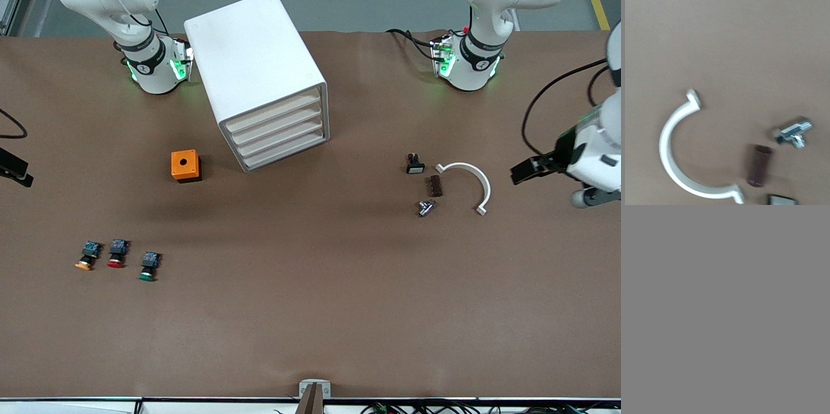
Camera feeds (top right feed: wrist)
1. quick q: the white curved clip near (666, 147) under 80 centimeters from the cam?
yes
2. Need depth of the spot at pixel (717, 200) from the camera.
That's 57.8 centimeters.
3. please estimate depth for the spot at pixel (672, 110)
I'd say 54.3 centimeters.
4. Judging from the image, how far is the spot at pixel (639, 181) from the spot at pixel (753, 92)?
Best guess: 24.7 centimeters.
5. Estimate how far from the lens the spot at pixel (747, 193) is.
The spot at pixel (747, 193) sits about 57.0 centimeters away.
